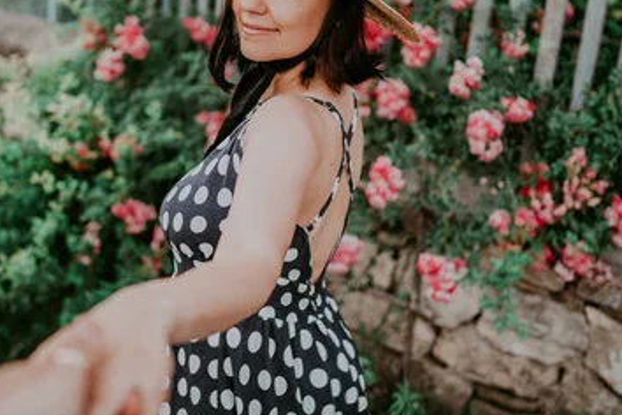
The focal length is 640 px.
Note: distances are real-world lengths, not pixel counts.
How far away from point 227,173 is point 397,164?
1.45 metres

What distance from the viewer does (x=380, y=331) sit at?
3086mm

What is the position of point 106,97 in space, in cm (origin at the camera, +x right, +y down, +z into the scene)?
(-106, -57, 325)

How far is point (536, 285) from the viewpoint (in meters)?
2.68

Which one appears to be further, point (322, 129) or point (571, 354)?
point (571, 354)

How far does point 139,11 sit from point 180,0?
284mm

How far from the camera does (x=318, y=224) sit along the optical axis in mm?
1364

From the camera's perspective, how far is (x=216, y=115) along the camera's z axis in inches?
117

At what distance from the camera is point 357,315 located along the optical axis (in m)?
3.18

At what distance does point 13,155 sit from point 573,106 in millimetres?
2578

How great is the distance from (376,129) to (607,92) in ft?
2.96

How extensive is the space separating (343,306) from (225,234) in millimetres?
2305

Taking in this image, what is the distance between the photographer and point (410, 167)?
2730 millimetres

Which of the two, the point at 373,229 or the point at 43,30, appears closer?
the point at 373,229

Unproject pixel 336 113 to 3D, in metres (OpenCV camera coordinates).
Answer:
(0.05, -0.20, 1.35)

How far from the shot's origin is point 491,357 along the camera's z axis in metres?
2.85

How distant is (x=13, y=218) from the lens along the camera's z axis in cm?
322

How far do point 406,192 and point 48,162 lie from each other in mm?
1800

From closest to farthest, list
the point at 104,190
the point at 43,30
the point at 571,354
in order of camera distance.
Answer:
the point at 571,354 < the point at 104,190 < the point at 43,30

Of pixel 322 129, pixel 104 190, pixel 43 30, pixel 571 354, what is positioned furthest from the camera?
pixel 43 30

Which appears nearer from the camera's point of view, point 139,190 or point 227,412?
point 227,412

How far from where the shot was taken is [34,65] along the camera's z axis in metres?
3.39

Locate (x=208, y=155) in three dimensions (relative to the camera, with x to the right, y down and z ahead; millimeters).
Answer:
(-240, -121, 1481)
